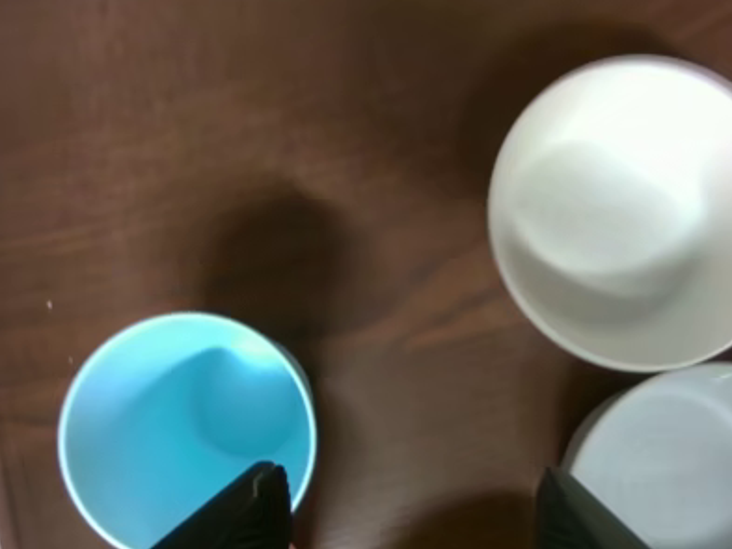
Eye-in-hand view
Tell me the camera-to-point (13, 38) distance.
0.282 meters.
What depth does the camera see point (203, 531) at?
0.074 meters.
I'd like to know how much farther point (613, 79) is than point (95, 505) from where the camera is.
0.043 meters.
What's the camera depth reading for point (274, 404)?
0.263 meters.
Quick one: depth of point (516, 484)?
0.258 meters.
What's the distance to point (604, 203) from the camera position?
0.265 meters.
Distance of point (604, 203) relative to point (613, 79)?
0.058 meters.
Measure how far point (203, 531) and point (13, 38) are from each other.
0.285 meters.
